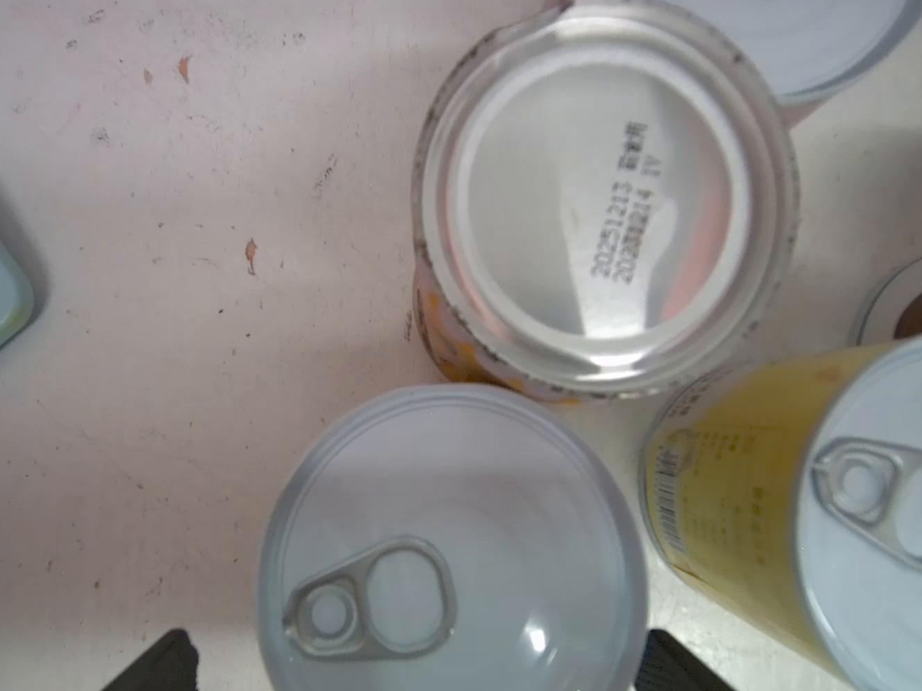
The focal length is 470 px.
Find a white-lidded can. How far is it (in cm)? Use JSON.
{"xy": [607, 184], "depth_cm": 8.1}
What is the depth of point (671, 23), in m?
0.081
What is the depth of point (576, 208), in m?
0.081
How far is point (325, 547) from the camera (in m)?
0.088
